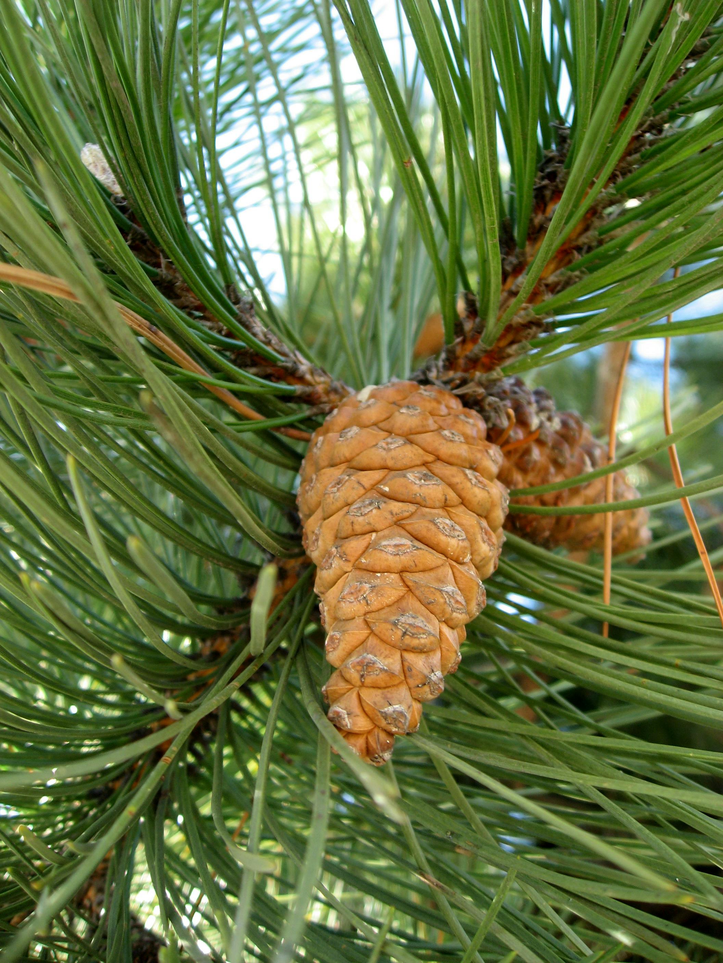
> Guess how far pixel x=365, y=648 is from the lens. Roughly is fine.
19 cm
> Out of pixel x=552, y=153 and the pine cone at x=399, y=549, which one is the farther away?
Pixel x=552, y=153
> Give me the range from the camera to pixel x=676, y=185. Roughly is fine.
22 cm
